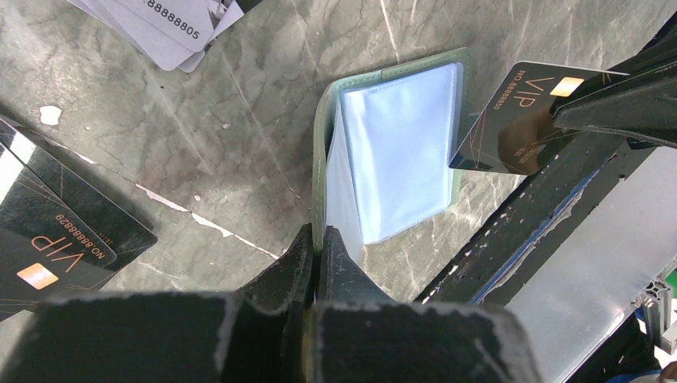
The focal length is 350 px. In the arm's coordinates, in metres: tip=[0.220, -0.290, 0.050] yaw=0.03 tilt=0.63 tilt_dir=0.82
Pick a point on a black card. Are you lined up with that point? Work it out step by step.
Black card: at (517, 120)
Spot straight below the gripper: (291, 196)
Offset right in the image ≈ 0.101 m
Offset up in the image ≈ 0.041 m
Image right, in the arm's axes = (cos(yaw), sin(yaw)) = (cos(0.03), sin(0.03)) = (1.000, 0.030)
Image up, in the arm's axes = (-sin(yaw), cos(yaw)) = (-0.030, 1.000)
Move = offset right × image right + offset up × image up = 0.101 × (1.000, 0.030) + 0.041 × (-0.030, 1.000) = (0.100, 0.044) m
Target = tip + move = (0.220, -0.290) + (0.100, 0.044) = (0.320, -0.246) m
Length of the move = √(0.100² + 0.044²) = 0.109 m
Lined up (within 0.02 m)? 0.109 ≥ 0.02, so no
